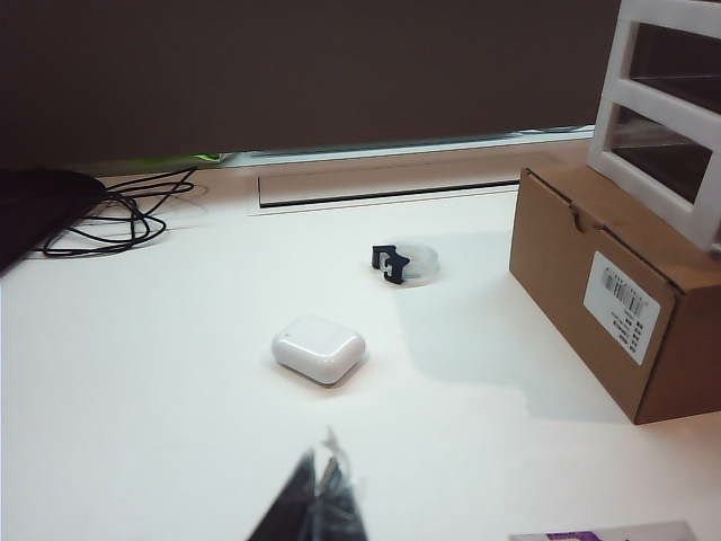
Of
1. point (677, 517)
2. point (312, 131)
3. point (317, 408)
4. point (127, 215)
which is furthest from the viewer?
point (312, 131)

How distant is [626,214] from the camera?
303 mm

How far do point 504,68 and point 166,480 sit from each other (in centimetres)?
61.6

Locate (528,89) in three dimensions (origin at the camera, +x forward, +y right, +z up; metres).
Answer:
(0.688, 0.213, 0.244)

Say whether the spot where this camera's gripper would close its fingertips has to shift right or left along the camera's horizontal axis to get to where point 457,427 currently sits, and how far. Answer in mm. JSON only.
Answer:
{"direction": "right", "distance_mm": 58}

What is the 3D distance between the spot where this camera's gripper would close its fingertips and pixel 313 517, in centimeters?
16.2

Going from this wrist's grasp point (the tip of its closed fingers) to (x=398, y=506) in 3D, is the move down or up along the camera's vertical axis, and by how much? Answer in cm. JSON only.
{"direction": "down", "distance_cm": 7.4}

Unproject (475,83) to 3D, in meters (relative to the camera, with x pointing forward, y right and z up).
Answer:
(0.673, 0.139, 0.246)

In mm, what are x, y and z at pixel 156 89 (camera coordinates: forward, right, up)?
(625, -260, 222)

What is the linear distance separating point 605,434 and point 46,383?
1.085 ft

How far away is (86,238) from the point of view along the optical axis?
480mm

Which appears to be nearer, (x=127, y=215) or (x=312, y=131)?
(x=127, y=215)

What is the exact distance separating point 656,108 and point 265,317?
280mm

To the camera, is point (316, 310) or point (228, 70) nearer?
point (316, 310)

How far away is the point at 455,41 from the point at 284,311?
44.4cm

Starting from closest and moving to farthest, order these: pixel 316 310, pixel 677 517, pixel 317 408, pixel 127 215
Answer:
pixel 677 517 < pixel 317 408 < pixel 316 310 < pixel 127 215

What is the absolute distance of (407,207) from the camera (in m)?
0.534

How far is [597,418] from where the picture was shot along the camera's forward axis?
0.951 ft

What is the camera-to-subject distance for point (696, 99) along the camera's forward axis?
263 millimetres

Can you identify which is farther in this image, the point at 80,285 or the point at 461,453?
the point at 80,285

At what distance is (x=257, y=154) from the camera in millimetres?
675

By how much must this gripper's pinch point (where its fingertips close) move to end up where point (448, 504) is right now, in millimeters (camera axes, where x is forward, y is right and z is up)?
(151, 47, -73)

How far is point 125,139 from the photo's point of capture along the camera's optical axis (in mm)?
650

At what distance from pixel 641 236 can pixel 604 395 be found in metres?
0.096

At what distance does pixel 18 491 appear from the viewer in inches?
9.94

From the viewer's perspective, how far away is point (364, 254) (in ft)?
1.485

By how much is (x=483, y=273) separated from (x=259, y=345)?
0.191 meters
